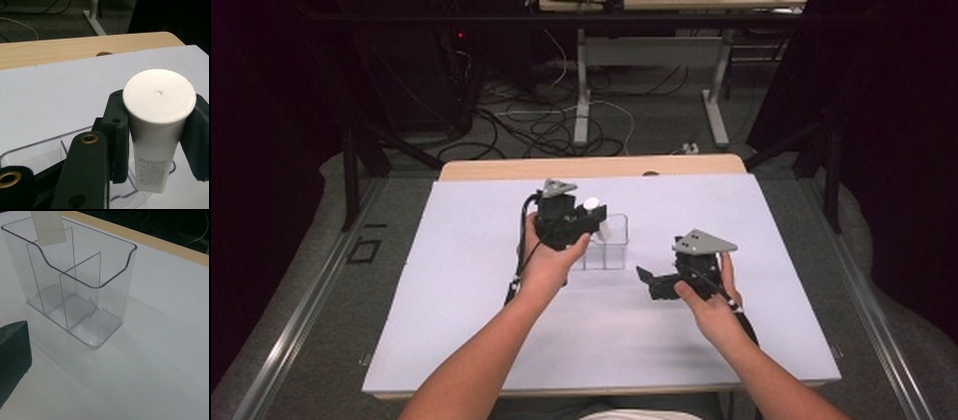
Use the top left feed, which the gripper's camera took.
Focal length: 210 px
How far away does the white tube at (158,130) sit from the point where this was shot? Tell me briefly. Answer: The white tube at (158,130) lies at roughly 8.6 centimetres from the camera.
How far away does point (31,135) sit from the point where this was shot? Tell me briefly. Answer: Point (31,135) lies at roughly 28.3 centimetres from the camera.
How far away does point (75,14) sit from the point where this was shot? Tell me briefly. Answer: Point (75,14) lies at roughly 181.9 centimetres from the camera.
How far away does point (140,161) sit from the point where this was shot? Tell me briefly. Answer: Point (140,161) lies at roughly 12.2 centimetres from the camera.
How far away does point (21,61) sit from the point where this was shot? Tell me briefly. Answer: Point (21,61) lies at roughly 39.6 centimetres from the camera.
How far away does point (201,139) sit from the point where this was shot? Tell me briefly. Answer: Point (201,139) lies at roughly 7.8 centimetres from the camera.
